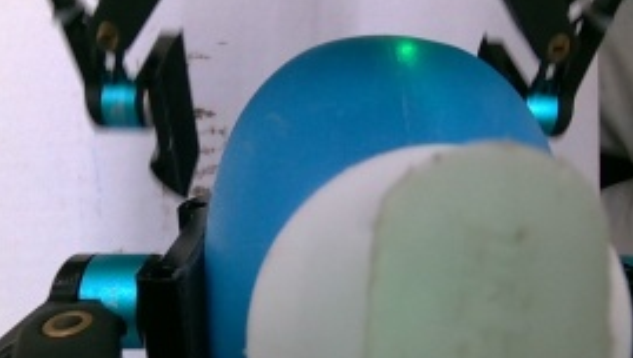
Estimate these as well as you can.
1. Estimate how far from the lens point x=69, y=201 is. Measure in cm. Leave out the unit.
30.4
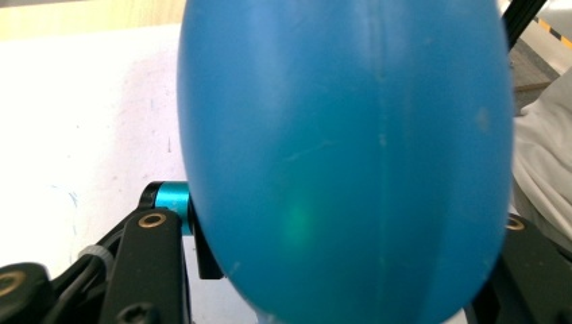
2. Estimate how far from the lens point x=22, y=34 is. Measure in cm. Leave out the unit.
31.3
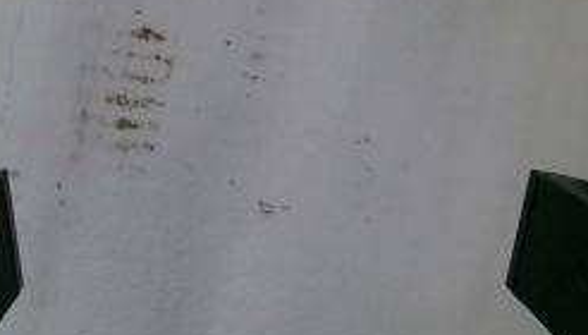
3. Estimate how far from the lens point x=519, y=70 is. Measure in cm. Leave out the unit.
28.1
